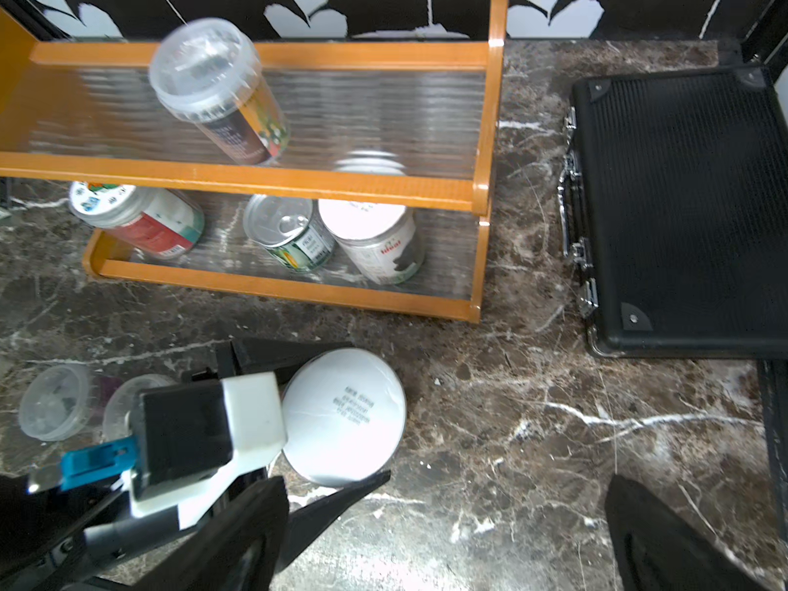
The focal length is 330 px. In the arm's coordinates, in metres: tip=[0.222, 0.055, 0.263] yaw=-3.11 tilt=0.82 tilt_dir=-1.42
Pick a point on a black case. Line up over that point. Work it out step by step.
Black case: pixel (697, 245)
Spot straight below the gripper: (475, 450)
Error right in the picture ~ 0.214 m
Error up in the picture ~ 0.170 m
Picture right, in the arm's axes = (cos(yaw), sin(yaw)) = (cos(-3.11), sin(-3.11)) = (-1.000, -0.032)
Picture up, in the arm's axes = (-sin(yaw), cos(yaw)) = (0.032, -1.000)
Move = error right * picture right + error up * picture up = 0.214 * (-1.000, -0.032) + 0.170 * (0.032, -1.000) = (-0.209, -0.177) m
New position = tip + move = (0.222, 0.055) + (-0.209, -0.177) = (0.013, -0.122) m
Distance to move = sqrt((-0.209)**2 + (-0.177)**2) = 0.274 m
Lined up already (within 0.02 m)? 0.274 >= 0.02, so no
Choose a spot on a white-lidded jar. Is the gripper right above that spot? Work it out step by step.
White-lidded jar: pixel (205, 72)
Spot straight below the gripper: (475, 450)
Error right in the picture ~ -0.166 m
Error up in the picture ~ 0.225 m
Picture right, in the arm's axes = (cos(yaw), sin(yaw)) = (cos(-3.11), sin(-3.11)) = (-1.000, -0.032)
Picture up, in the arm's axes = (-sin(yaw), cos(yaw)) = (0.032, -1.000)
Move = error right * picture right + error up * picture up = -0.166 * (-1.000, -0.032) + 0.225 * (0.032, -1.000) = (0.173, -0.220) m
New position = tip + move = (0.222, 0.055) + (0.173, -0.220) = (0.395, -0.165) m
Distance to move = sqrt(0.173**2 + (-0.220)**2) = 0.280 m
Lined up (within 0.02 m)? 0.280 >= 0.02, so no
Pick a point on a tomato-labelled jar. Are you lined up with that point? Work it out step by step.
Tomato-labelled jar: pixel (148, 216)
Spot straight below the gripper: (475, 450)
Error right in the picture ~ -0.344 m
Error up in the picture ~ 0.219 m
Picture right, in the arm's axes = (cos(yaw), sin(yaw)) = (cos(-3.11), sin(-3.11)) = (-1.000, -0.032)
Picture up, in the arm's axes = (-sin(yaw), cos(yaw)) = (0.032, -1.000)
Move = error right * picture right + error up * picture up = -0.344 * (-1.000, -0.032) + 0.219 * (0.032, -1.000) = (0.351, -0.208) m
New position = tip + move = (0.222, 0.055) + (0.351, -0.208) = (0.573, -0.153) m
Distance to move = sqrt(0.351**2 + (-0.208)**2) = 0.408 m
Lined up (within 0.02 m)? 0.408 >= 0.02, so no
